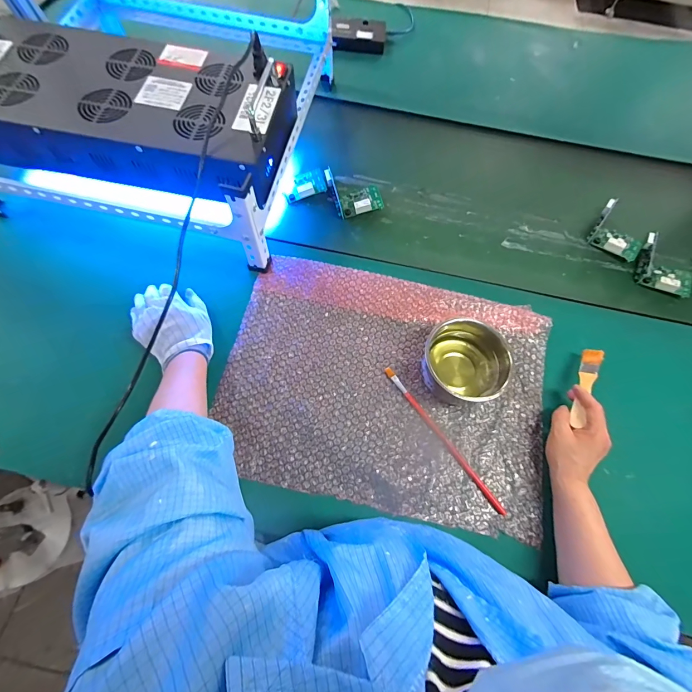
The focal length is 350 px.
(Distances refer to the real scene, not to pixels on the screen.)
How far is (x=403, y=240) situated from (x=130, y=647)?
2.027 ft

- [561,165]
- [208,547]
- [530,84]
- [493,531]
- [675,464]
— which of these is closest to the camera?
[208,547]

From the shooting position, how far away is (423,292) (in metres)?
0.57

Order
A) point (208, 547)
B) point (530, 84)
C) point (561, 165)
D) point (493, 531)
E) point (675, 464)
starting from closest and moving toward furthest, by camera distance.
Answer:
point (208, 547) < point (493, 531) < point (675, 464) < point (561, 165) < point (530, 84)

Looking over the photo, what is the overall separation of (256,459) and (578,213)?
736mm

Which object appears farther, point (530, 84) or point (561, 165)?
point (530, 84)

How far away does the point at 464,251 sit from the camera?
63.5 cm

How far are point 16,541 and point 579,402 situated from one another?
98.4cm

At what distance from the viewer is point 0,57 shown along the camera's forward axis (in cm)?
53.1

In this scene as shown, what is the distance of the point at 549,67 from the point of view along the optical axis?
2.708 ft

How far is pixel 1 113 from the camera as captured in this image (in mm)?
481

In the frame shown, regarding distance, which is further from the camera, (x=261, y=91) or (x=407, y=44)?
(x=407, y=44)

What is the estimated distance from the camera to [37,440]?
1.648 feet

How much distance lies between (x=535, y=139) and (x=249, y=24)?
630 millimetres

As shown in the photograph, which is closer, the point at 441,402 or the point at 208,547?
the point at 208,547

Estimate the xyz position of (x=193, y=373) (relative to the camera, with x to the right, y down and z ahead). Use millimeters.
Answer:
(-199, 35, 450)

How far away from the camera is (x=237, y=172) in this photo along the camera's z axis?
49.1cm

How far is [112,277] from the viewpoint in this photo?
2.083 feet

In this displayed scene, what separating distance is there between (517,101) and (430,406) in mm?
713

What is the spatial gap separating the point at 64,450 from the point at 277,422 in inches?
12.51

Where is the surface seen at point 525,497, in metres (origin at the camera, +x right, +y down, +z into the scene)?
(0.248, 0.210, 0.477)

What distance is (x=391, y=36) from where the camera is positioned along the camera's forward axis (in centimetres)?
83.2

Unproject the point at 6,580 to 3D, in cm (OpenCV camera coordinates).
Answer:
(-64.2, 44.5, 65.4)
